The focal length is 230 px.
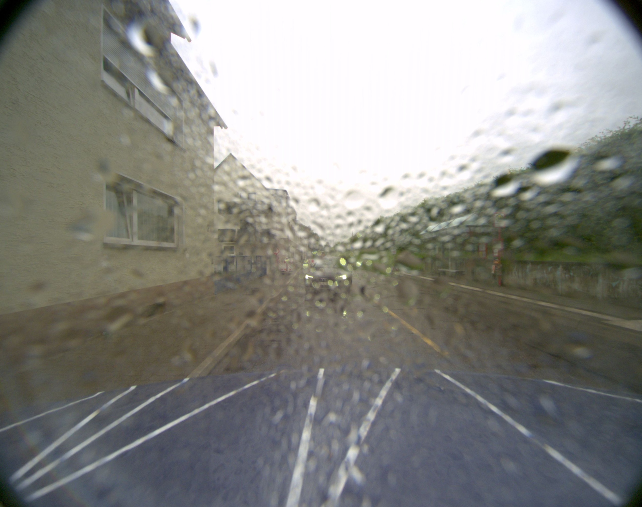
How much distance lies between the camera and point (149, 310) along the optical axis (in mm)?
5090

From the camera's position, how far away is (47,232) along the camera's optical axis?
3.18 meters

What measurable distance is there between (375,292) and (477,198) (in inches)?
355

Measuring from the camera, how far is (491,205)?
39.4 feet

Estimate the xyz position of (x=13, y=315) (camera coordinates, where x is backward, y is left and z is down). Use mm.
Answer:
(-2805, 3849, 733)

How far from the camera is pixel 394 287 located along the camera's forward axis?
11046 millimetres

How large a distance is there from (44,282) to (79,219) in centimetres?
106

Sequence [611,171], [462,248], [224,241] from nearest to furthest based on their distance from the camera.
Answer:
[611,171], [462,248], [224,241]

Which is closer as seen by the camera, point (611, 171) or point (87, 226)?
point (87, 226)

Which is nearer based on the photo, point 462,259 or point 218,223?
point 462,259

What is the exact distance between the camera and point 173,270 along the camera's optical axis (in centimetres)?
602

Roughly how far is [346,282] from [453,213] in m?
11.5

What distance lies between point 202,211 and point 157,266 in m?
2.87

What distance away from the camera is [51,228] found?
3234mm

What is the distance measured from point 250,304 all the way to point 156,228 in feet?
11.2

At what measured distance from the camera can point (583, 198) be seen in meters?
8.09

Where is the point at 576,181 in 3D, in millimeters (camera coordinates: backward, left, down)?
(-8207, -9276, -2715)

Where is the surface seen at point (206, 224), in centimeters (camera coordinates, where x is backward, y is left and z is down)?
(-783, 403, -108)

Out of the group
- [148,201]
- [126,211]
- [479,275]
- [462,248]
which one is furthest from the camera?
[462,248]

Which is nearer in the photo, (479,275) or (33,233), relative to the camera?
(33,233)

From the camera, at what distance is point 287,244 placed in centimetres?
2461

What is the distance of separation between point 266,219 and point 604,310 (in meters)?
23.7

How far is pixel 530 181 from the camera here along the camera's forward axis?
32.4 ft
